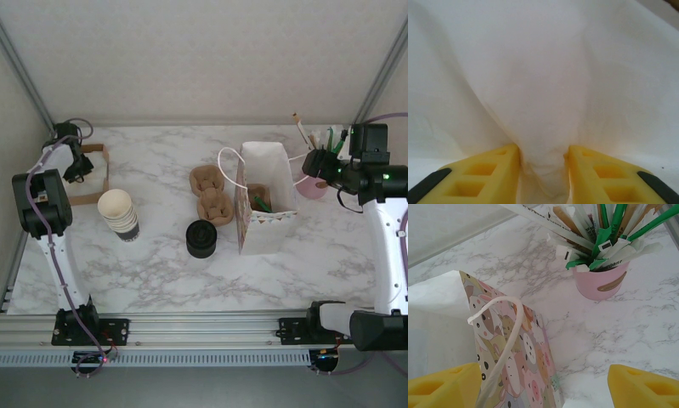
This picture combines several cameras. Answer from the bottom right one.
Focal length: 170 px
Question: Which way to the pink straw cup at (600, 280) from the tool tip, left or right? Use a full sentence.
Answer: The pink straw cup at (600, 280) is positioned to the gripper's right.

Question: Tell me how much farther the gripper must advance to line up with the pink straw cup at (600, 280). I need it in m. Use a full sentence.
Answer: The along-axis distance from the fingertips to the pink straw cup at (600, 280) works out to 0.196 metres.

